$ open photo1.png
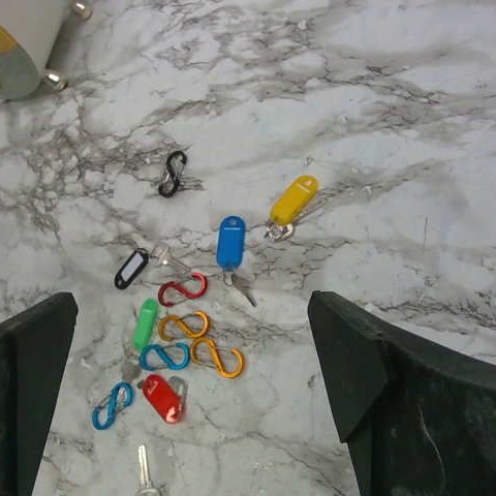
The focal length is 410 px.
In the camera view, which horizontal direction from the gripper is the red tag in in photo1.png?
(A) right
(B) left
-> (B) left
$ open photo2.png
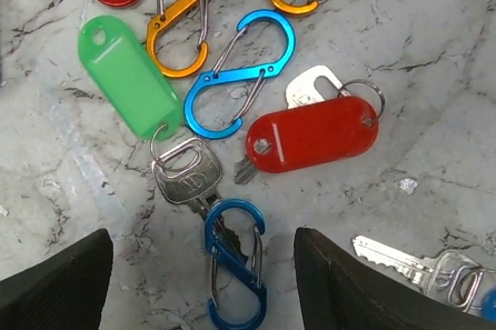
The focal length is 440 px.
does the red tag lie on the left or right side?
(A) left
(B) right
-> (B) right
